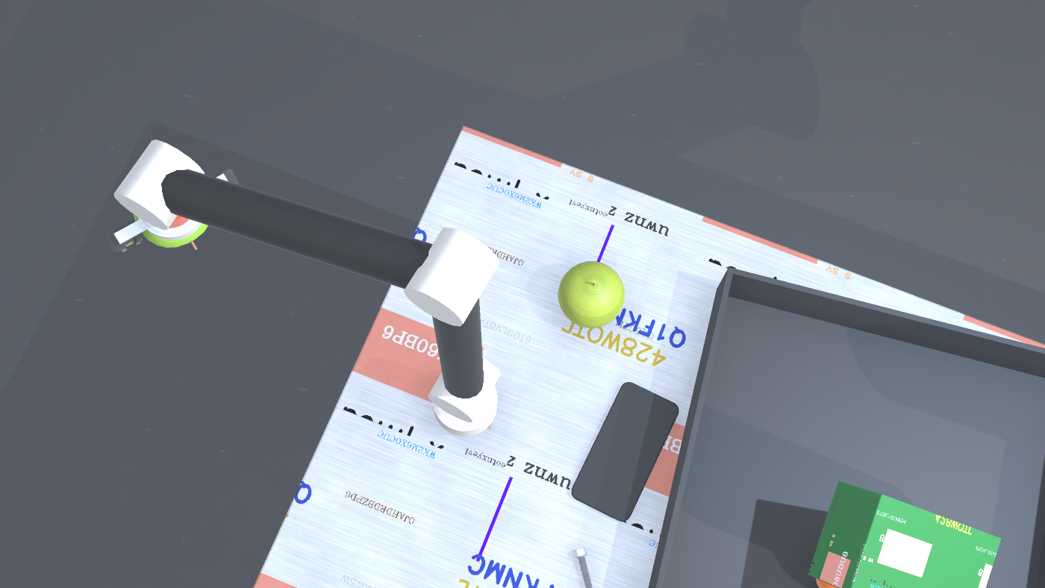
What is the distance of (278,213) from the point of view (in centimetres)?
104.8

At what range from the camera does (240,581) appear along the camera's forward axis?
199.3cm

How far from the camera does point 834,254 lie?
7.179 feet

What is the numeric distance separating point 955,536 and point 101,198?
1505 millimetres

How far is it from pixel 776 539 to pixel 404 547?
39.1 centimetres

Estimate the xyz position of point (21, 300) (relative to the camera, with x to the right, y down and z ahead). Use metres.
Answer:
(-0.815, 0.010, 2.121)

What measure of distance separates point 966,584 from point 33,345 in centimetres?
148.8

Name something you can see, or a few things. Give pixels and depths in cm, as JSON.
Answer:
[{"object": "phone", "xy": [625, 451], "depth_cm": 139.2}]

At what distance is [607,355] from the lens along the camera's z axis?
4.702 ft

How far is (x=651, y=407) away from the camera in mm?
1408

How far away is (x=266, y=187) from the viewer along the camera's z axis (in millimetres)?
2195

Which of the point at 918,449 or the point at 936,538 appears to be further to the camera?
the point at 918,449

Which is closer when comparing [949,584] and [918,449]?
[949,584]

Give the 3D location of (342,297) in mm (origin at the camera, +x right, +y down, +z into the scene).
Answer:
(-294, 6, 2139)

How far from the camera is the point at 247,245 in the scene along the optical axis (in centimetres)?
216.2

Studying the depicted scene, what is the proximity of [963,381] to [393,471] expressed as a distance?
630 mm

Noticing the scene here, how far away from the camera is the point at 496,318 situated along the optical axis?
144.3 centimetres

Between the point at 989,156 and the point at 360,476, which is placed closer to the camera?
the point at 360,476
